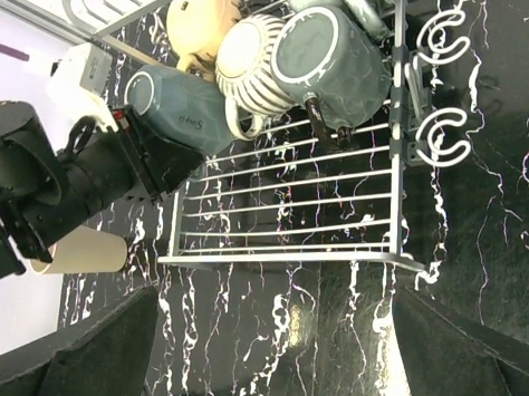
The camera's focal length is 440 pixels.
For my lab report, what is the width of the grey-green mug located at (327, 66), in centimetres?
Approximately 11.7 centimeters.
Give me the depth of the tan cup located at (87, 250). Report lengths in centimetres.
Approximately 66.3 centimeters.
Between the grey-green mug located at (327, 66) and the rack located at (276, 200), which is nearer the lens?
The grey-green mug.
